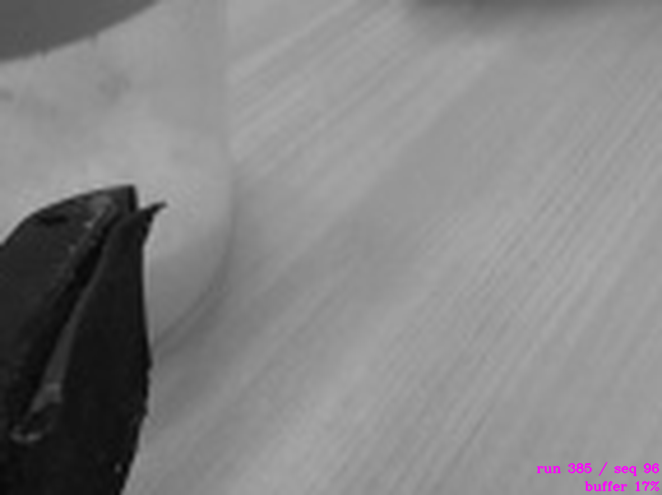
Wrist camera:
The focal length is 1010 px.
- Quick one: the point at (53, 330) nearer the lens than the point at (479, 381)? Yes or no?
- Yes
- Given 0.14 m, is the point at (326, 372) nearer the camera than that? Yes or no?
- No
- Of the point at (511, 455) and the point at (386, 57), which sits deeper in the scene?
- The point at (386, 57)
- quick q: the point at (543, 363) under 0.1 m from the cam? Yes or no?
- No
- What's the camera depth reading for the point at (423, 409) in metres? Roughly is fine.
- ~0.18 m
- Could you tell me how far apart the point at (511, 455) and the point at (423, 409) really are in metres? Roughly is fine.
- ~0.02 m
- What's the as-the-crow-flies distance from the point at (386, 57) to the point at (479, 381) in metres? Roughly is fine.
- ~0.09 m
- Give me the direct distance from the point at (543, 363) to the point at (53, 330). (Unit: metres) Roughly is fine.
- ~0.13 m
